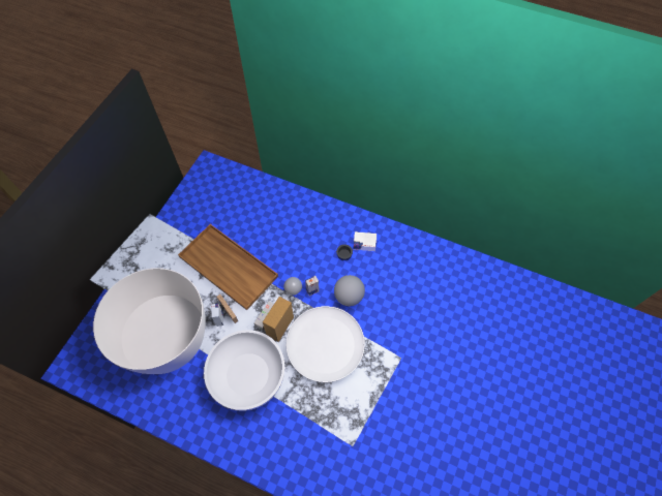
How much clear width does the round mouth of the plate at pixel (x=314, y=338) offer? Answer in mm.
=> 160
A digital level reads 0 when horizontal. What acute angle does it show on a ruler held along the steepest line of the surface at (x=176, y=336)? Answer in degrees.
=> 0
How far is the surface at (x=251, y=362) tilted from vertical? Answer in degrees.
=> 90
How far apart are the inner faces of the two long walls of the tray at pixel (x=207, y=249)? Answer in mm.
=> 99
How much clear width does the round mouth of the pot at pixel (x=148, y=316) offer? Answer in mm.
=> 207
